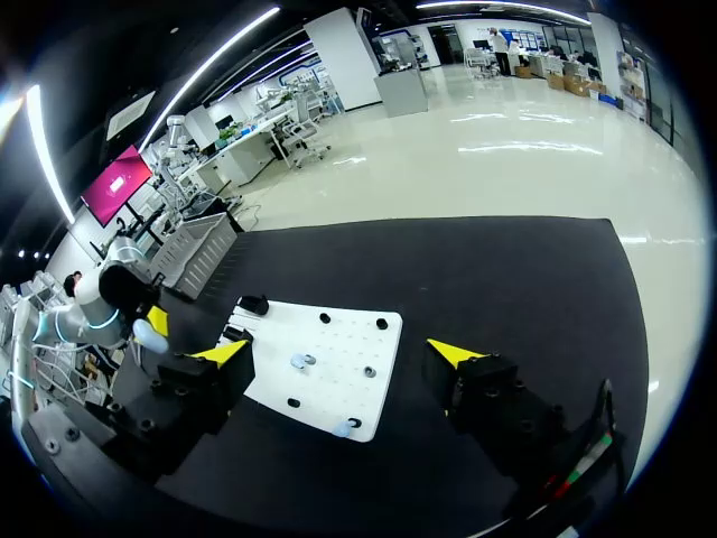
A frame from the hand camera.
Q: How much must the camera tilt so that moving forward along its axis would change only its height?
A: 45°
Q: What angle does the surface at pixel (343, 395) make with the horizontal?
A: 0°
